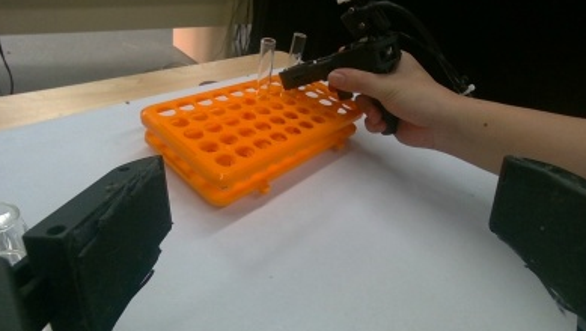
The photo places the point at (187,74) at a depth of 0.54 meters.
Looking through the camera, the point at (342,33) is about 1.31 meters away.
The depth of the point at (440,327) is 0.25 meters.
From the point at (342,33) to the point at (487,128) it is 1.12 meters.
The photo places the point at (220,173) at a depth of 0.27 meters.
